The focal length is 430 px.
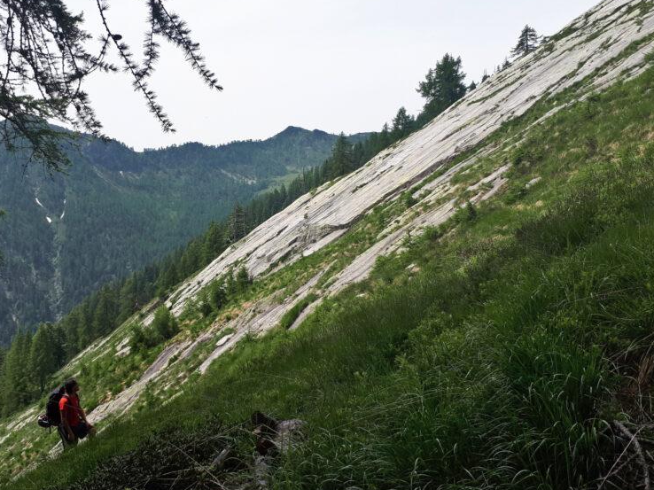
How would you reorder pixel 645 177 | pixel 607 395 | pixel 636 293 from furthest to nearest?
1. pixel 645 177
2. pixel 636 293
3. pixel 607 395

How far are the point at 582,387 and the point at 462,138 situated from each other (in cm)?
2563

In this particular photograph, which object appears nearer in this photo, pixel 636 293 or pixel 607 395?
pixel 607 395

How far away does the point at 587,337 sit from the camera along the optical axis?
326 centimetres

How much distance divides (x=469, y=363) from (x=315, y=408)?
1631 mm

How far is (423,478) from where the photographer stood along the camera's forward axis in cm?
242

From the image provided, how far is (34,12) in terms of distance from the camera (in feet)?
10.9

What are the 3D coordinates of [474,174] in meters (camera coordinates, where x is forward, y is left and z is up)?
(17.96, -5.79, 2.84)

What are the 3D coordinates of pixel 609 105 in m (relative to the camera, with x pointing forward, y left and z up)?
(15.49, -9.31, 4.68)

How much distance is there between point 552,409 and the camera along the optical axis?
2408mm

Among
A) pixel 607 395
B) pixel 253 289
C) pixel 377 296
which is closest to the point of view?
pixel 607 395

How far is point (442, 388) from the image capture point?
3201mm

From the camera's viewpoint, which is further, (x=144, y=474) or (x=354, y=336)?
(x=354, y=336)

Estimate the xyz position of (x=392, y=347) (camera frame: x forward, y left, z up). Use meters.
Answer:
(5.37, -0.76, -1.25)

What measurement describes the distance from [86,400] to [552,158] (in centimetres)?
2273

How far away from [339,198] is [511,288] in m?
26.5

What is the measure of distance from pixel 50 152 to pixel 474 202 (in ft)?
42.6

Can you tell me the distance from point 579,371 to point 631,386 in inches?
16.1

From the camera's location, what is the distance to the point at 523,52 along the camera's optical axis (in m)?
66.3

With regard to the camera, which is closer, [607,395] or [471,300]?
[607,395]

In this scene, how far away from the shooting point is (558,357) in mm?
2769

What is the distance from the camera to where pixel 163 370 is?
57.4 ft

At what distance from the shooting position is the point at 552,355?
9.13ft
